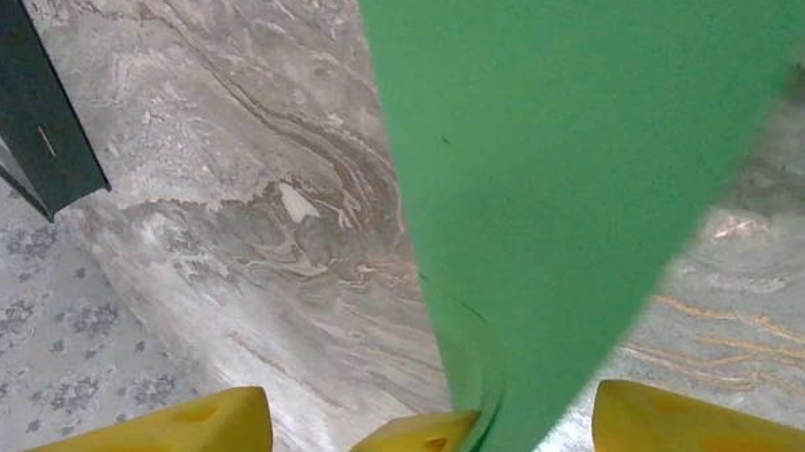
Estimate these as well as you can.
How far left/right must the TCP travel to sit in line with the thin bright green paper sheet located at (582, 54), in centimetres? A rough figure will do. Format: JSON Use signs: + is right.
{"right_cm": 3}
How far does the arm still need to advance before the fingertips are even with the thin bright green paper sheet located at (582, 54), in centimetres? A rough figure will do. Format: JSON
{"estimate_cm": 3}
